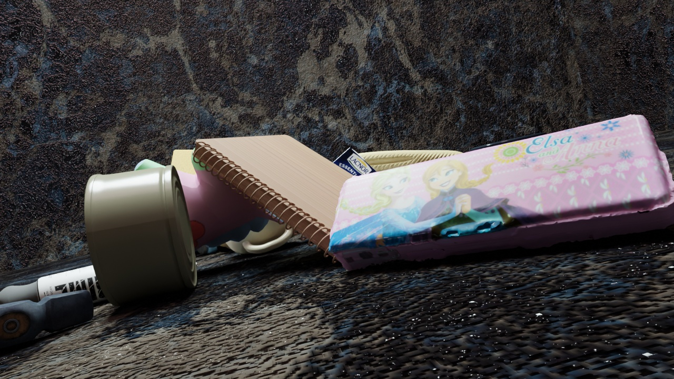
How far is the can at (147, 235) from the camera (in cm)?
47.3
